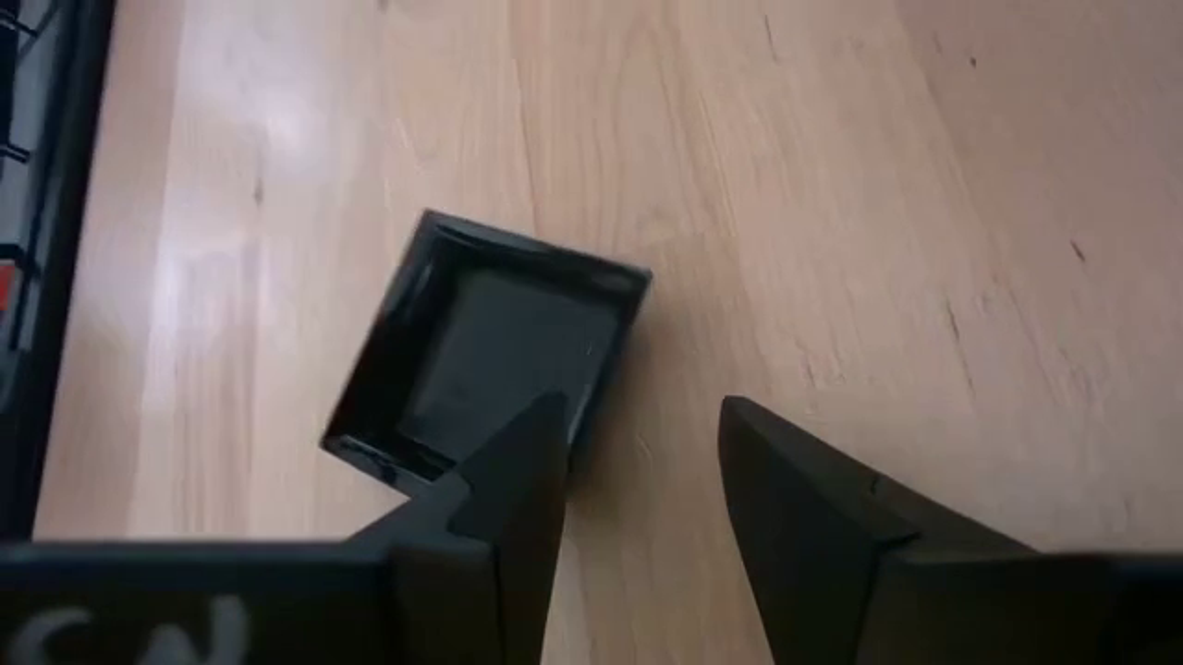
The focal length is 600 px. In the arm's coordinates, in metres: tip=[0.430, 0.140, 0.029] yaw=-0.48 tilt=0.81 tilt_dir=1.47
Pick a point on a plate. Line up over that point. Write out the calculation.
Plate: pixel (590, 399)
Spot straight below the gripper: (674, 456)
Offset right in the picture ≈ -0.013 m
Offset up in the picture ≈ 0.010 m
Picture right, in the arm's axes = (cos(yaw), sin(yaw)) = (cos(-0.48), sin(-0.48)) = (0.887, -0.462)
Picture up, in the arm's axes = (-sin(yaw), cos(yaw)) = (0.462, 0.887)
Move = offset right * picture right + offset up * picture up = -0.013 * (0.887, -0.462) + 0.010 * (0.462, 0.887) = (-0.007, 0.015) m
Target = tip + move = (0.430, 0.140) + (-0.007, 0.015) = (0.423, 0.155) m
Distance to move = sqrt((-0.007)^2 + 0.015^2) = 0.017 m
Lined up already (within 0.02 m)? 0.017 < 0.02, so yes
